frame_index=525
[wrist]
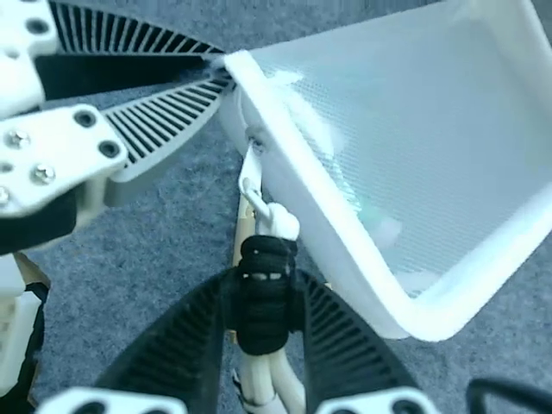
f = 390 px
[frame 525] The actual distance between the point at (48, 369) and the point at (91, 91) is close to 0.163 m.
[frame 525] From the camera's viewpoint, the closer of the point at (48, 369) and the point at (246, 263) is the point at (246, 263).
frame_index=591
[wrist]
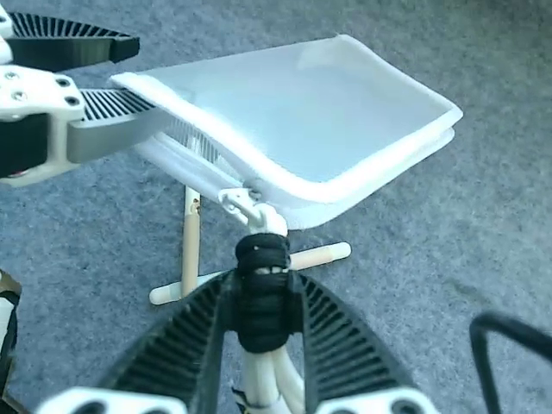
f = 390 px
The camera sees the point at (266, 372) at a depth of 0.118 m.
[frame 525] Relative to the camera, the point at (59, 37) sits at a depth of 0.127 m.
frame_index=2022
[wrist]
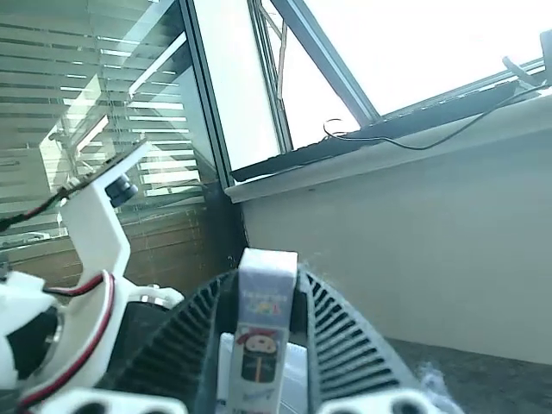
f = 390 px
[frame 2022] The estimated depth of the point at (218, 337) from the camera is 0.101 m.
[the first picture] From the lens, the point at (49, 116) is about 0.102 m away.
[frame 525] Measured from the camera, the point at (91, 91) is 0.149 m away.
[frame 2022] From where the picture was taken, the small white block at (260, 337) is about 0.119 m away.
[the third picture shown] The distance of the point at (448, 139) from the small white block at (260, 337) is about 0.341 m.
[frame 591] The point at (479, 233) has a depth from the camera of 0.301 m.
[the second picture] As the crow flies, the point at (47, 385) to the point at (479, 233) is 0.317 m.
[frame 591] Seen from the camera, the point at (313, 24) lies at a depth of 0.346 m.
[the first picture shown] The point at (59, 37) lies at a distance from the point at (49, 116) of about 0.042 m.
